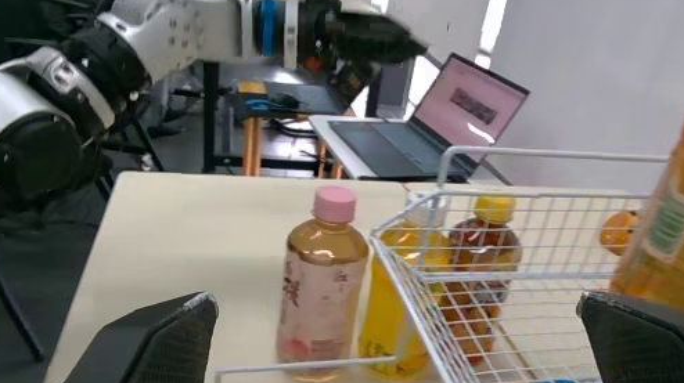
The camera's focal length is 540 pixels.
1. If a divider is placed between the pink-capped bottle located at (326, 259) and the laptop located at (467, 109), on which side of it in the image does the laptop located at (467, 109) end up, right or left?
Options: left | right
right
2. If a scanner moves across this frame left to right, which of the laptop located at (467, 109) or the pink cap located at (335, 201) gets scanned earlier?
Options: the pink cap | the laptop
the pink cap
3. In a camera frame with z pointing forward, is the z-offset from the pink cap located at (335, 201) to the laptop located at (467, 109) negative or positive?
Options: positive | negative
positive
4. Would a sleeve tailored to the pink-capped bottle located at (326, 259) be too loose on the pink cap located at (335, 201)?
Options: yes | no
yes
